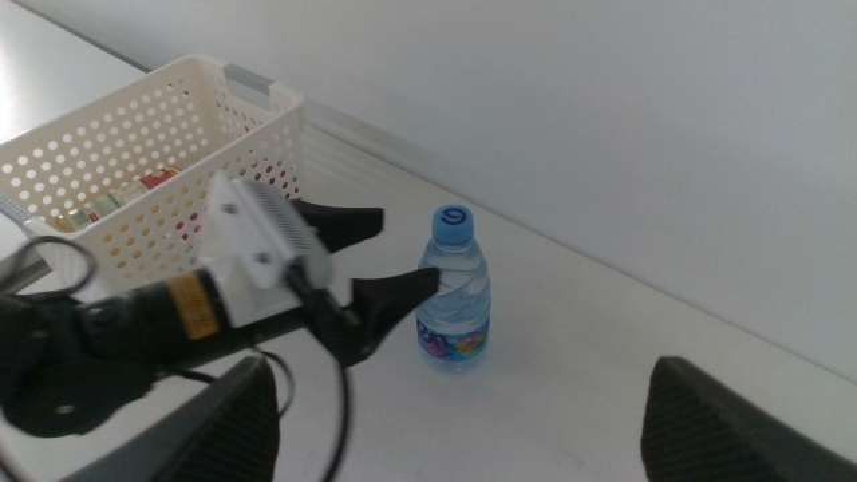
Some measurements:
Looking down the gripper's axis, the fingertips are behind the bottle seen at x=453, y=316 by 13 inches.
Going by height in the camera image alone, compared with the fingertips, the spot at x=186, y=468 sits lower.
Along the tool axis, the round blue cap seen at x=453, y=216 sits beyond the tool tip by 13 inches.
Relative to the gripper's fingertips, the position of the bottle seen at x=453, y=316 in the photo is higher.
